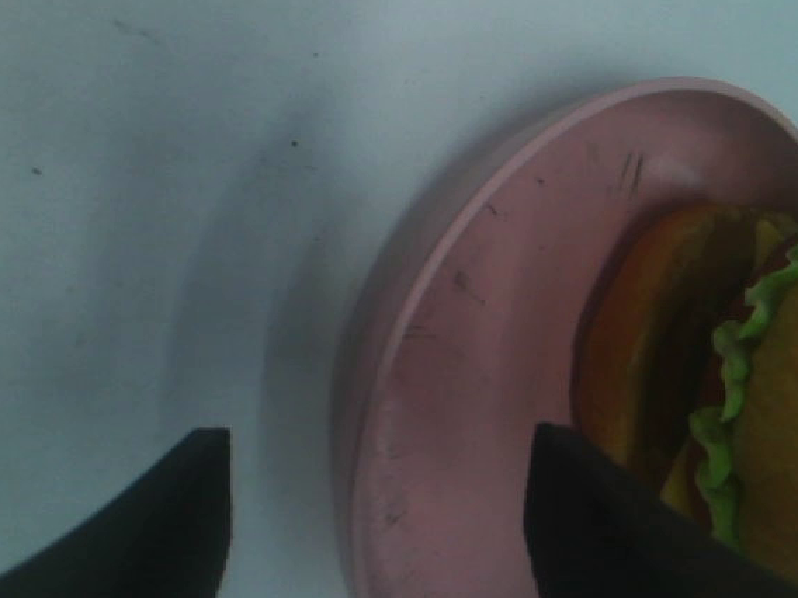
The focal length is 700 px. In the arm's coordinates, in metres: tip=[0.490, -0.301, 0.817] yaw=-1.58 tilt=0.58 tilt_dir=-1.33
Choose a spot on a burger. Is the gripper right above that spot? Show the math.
Burger: pixel (759, 393)
Spot straight below the gripper: (256, 386)
Error right in the picture ≈ 0.091 m
Error up in the picture ≈ 0.003 m
Picture right, in the arm's axes = (cos(yaw), sin(yaw)) = (cos(-1.58), sin(-1.58)) = (-0.009, -1.000)
Picture up, in the arm's axes = (-sin(yaw), cos(yaw)) = (1.000, -0.009)
Move = error right × picture right + error up × picture up = 0.091 × (-0.009, -1.000) + 0.003 × (1.000, -0.009) = (0.002, -0.091) m
Goal = tip + move = (0.490, -0.301) + (0.002, -0.091) = (0.492, -0.392) m
Length of the move = √(0.002² + (-0.091)²) = 0.091 m
Lined up (within 0.02 m)? 0.091 ≥ 0.02, so no
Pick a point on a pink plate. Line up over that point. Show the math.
Pink plate: pixel (462, 407)
Spot straight below the gripper: (256, 386)
Error right in the picture ≈ 0.056 m
Error up in the picture ≈ -0.014 m
Picture right, in the arm's axes = (cos(yaw), sin(yaw)) = (cos(-1.58), sin(-1.58)) = (-0.009, -1.000)
Picture up, in the arm's axes = (-sin(yaw), cos(yaw)) = (1.000, -0.009)
Move = error right × picture right + error up × picture up = 0.056 × (-0.009, -1.000) + (-0.014) × (1.000, -0.009) = (-0.015, -0.056) m
Goal = tip + move = (0.490, -0.301) + (-0.015, -0.056) = (0.475, -0.357) m
Length of the move = √((-0.015)² + (-0.056)²) = 0.058 m
Lined up before the move (within 0.02 m)? 0.058 ≥ 0.02, so no
